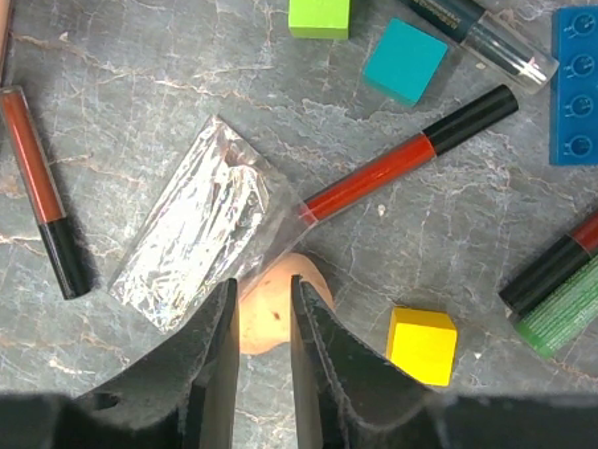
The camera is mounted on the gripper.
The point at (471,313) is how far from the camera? Estimated at 26.3 centimeters.
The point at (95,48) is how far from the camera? Estimated at 26.3 centimeters.
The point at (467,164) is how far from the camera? Estimated at 25.5 centimeters.
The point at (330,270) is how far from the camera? Estimated at 26.6 centimeters.
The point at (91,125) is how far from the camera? Estimated at 26.8 centimeters.
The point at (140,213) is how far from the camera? Estimated at 27.1 centimeters.
